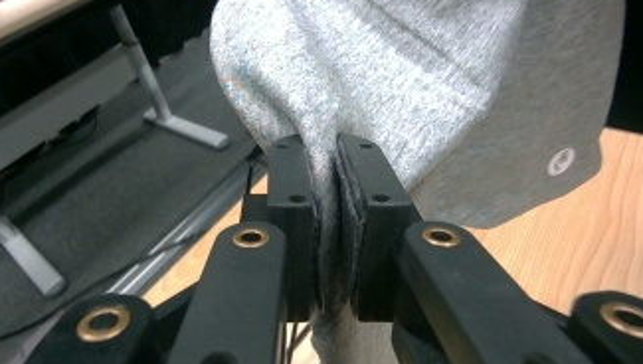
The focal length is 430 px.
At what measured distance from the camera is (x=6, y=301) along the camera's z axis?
122.0 centimetres

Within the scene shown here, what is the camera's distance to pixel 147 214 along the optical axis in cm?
140.0

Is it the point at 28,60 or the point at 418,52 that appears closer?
the point at 418,52

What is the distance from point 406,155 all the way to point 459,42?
0.159 feet

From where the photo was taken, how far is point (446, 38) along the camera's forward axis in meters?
0.15

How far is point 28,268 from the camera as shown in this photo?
1.26 metres

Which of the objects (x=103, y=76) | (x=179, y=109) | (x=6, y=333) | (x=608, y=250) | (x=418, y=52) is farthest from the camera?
(x=179, y=109)

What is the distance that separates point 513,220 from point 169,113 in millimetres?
1540

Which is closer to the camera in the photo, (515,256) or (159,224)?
(515,256)

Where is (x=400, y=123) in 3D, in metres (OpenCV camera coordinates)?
(0.026, -0.019, 0.145)

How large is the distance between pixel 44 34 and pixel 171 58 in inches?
55.77

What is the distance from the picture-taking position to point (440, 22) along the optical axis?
15.4cm

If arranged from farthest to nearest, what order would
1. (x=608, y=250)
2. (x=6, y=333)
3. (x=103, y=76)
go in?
(x=103, y=76)
(x=6, y=333)
(x=608, y=250)

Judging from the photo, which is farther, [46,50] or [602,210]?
[46,50]

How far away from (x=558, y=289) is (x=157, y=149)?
1.55 metres

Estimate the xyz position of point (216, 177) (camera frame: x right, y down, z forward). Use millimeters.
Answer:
(-371, -18, 1495)

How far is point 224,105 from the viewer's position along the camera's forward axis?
180.9 cm

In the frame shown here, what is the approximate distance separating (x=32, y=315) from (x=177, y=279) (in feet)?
3.39

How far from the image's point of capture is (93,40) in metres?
1.80

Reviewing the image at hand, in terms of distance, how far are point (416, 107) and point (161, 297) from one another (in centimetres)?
37.5

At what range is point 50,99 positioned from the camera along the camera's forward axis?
4.424 feet

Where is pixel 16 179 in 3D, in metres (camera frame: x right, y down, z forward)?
(-1.233, -0.012, 1.644)

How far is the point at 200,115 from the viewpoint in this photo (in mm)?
1772
